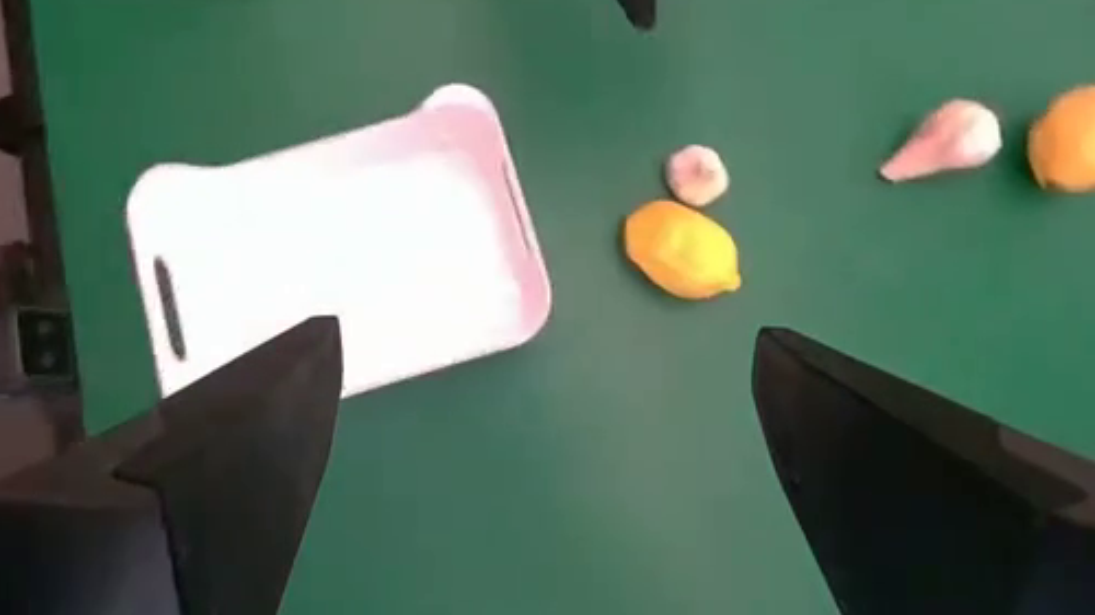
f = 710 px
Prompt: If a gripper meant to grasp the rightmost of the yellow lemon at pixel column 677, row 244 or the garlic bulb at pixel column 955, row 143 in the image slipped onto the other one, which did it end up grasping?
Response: the yellow lemon

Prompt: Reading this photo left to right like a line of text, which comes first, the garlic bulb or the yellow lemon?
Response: the yellow lemon

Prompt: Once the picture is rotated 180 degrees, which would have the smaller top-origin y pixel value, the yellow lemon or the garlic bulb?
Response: the yellow lemon

